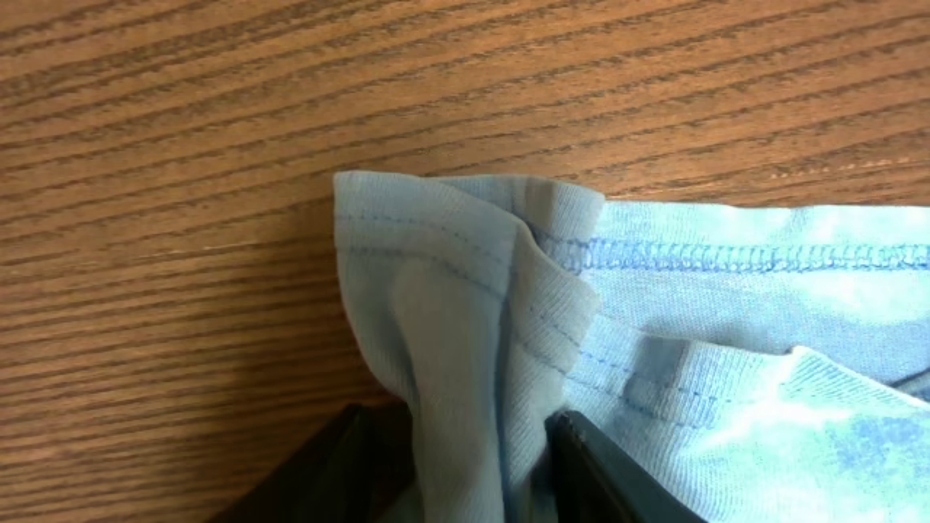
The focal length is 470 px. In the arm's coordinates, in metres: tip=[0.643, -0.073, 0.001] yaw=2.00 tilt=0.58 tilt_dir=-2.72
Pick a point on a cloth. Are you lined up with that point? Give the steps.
Cloth: pixel (544, 298)
Where the gripper would land: (462, 429)
Error right in the image ≈ 0.015 m
Error up in the image ≈ 0.026 m
Image right, in the arm's axes = (cos(yaw), sin(yaw)) = (cos(2.00), sin(2.00)) = (-0.416, 0.909)
Image up, in the arm's axes = (-sin(yaw), cos(yaw)) = (-0.909, -0.416)
Move = error right × image right + error up × image up = 0.015 × (-0.416, 0.909) + 0.026 × (-0.909, -0.416) = (-0.030, 0.003) m
Goal = tip + move = (0.643, -0.073) + (-0.030, 0.003) = (0.613, -0.070) m
Length of the move = √((-0.030)² + 0.003²) = 0.030 m
Lined up (within 0.02 m)? 0.030 ≥ 0.02, so no
